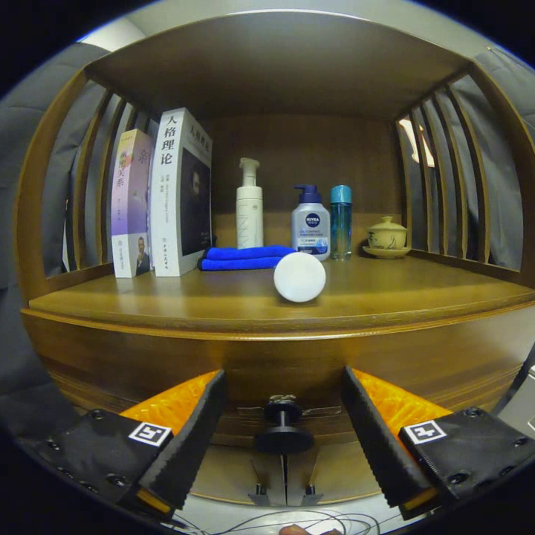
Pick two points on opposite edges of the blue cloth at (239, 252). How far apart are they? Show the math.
Physical size ≈ 12.7 cm
Edge pixels: (205, 254), (295, 251)
Size in pixels = √((295 − 205)² + (254 − 251)²) = 90 px
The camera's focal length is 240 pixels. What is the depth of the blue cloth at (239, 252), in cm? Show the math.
Depth = focal length × physical size ÷ size in pixels = 240 × 12.7 ÷ 90 = 33.9 cm
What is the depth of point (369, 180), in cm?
47.3
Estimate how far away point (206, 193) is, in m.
0.400
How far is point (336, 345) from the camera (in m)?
0.138
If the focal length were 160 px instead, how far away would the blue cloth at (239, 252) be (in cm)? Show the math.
Depth = focal length × physical size ÷ size in pixels = 160 × 12.7 ÷ 90 = 22.6 cm
